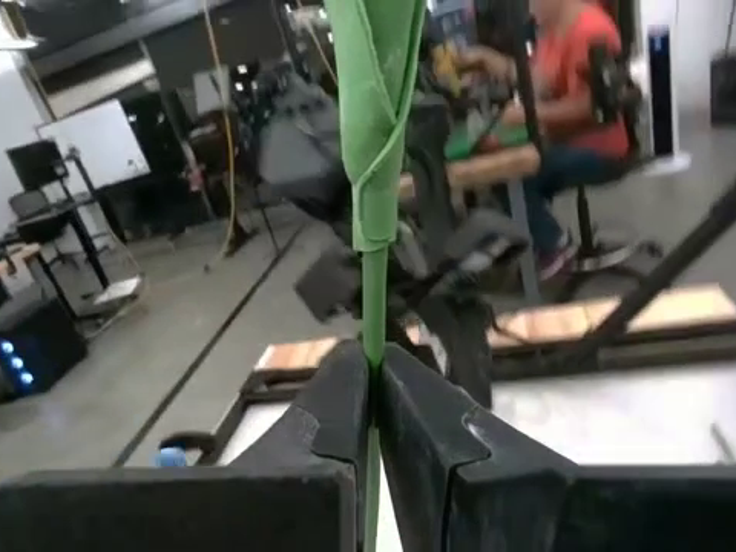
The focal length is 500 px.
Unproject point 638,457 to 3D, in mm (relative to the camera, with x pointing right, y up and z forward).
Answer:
(282, -191, 540)

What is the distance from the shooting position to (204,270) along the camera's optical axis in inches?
171.17

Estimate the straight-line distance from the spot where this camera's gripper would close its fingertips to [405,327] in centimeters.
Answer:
24.9

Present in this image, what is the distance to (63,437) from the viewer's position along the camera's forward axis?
243.8 centimetres

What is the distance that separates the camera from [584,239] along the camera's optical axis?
2.37 metres

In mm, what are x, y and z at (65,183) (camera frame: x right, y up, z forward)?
(-2384, 731, 3712)

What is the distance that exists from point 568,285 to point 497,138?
0.77 meters

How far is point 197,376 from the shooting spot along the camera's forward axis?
2.69 m

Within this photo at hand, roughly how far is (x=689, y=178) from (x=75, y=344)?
411.9 centimetres

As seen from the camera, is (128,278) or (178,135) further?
(178,135)

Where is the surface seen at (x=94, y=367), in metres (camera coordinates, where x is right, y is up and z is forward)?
(-1.811, -0.605, 3.128)

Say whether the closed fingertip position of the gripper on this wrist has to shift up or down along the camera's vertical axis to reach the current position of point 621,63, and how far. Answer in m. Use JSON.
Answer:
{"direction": "up", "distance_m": 0.725}

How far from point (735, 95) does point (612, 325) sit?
13.198 ft

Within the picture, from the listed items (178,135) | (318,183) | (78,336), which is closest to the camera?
(318,183)

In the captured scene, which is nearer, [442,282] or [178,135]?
[442,282]

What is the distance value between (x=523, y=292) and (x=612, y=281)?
42.4cm

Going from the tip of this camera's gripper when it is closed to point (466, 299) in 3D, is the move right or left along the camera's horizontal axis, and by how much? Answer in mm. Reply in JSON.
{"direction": "right", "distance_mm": 63}

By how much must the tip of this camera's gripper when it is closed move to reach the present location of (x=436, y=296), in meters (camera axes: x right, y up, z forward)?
(0.043, 0.006, 0.222)

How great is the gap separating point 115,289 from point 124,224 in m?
1.33

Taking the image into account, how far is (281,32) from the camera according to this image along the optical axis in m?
4.38

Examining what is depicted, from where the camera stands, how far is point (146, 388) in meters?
2.70

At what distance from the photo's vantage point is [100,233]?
4928mm

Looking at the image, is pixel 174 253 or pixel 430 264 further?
pixel 174 253

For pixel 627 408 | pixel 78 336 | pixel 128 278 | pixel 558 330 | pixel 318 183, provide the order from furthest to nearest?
pixel 128 278 > pixel 78 336 > pixel 558 330 > pixel 627 408 > pixel 318 183

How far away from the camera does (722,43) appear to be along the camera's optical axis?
3.77 metres

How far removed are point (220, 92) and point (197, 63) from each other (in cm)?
59.0

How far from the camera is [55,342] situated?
3.07m
